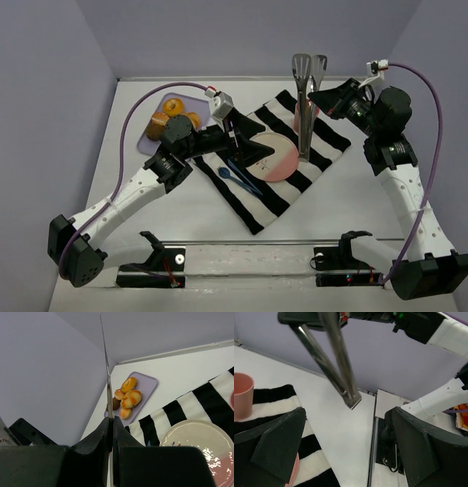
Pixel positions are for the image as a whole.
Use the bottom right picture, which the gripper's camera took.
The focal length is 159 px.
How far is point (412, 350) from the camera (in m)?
0.67
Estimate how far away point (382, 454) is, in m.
0.55
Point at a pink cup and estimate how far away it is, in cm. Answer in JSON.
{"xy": [238, 394], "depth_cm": 39.1}
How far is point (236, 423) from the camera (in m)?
0.46
